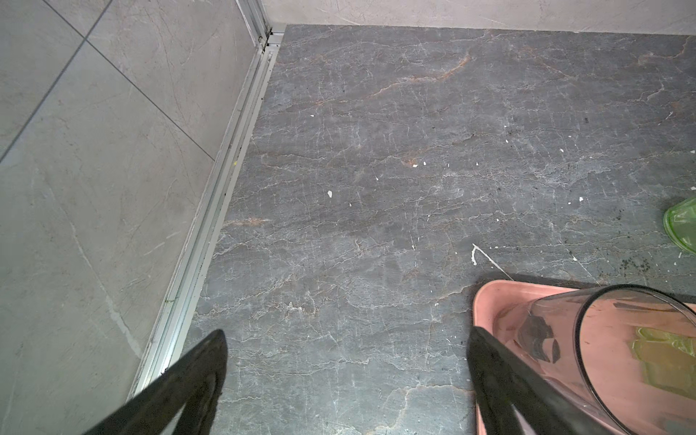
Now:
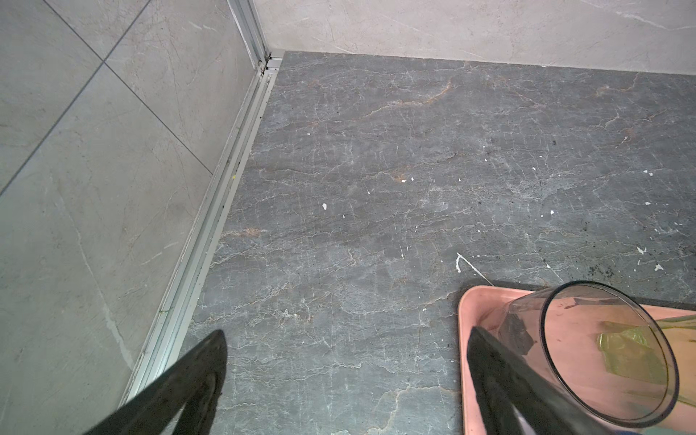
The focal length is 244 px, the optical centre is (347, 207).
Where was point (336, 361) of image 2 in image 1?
[342, 356]
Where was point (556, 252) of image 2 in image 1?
[585, 243]
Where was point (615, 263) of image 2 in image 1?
[652, 256]
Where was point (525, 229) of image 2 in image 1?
[550, 218]
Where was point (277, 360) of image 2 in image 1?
[282, 354]
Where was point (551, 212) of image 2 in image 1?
[580, 199]
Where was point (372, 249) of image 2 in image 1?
[380, 239]
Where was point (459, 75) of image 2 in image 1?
[478, 46]
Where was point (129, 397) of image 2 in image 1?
[138, 386]
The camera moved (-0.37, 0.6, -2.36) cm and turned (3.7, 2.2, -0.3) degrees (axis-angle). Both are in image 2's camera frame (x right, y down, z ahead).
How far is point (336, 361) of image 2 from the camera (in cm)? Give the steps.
Same point in image 1: (342, 356)
Lens distortion: small, but non-square pixels can throw off triangulation
Depth ~ 29.6 cm
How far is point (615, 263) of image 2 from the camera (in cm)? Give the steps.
Same point in image 1: (652, 256)
Lens distortion: small
With the camera's turn undone = (652, 256) rotated by (-3.7, -2.2, 0.3) degrees = (633, 272)
Shift in x = 633 - 615 = 18 px
Pixels from centre = 633 - 347 = 286 px
Depth = (focal length * move right - pixels from centre * move ahead) / shift = (244 * (-0.37) - 286 * (-2.36)) / 18 = (-90.28 - (-674.96)) / 18 = 584.68 / 18 = 32.5 cm
